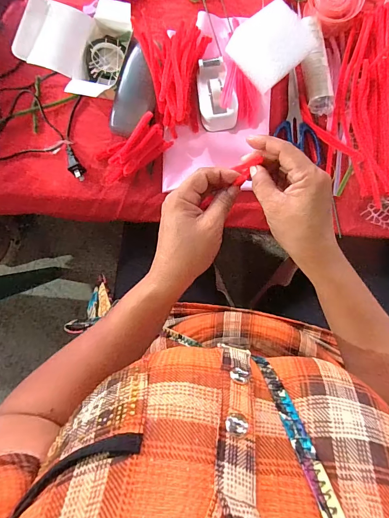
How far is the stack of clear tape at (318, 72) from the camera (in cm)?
50.7
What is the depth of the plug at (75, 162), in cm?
48.3
